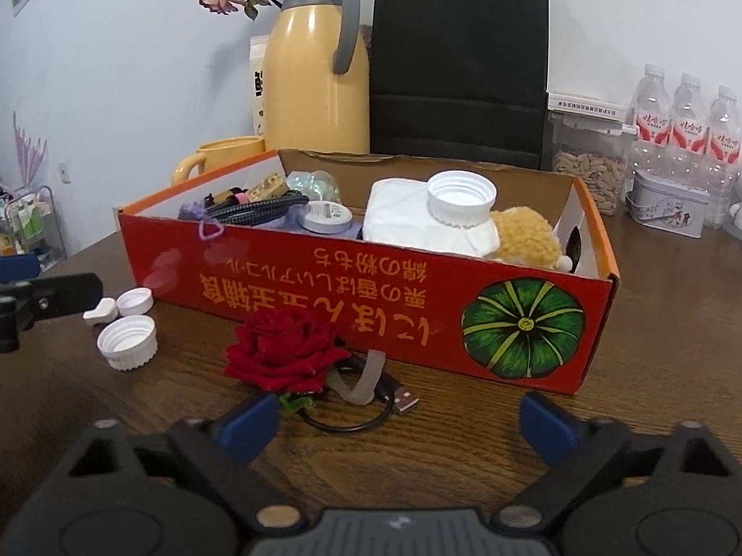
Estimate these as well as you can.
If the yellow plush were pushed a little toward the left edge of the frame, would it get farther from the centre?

No

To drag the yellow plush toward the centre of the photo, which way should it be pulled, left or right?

Left

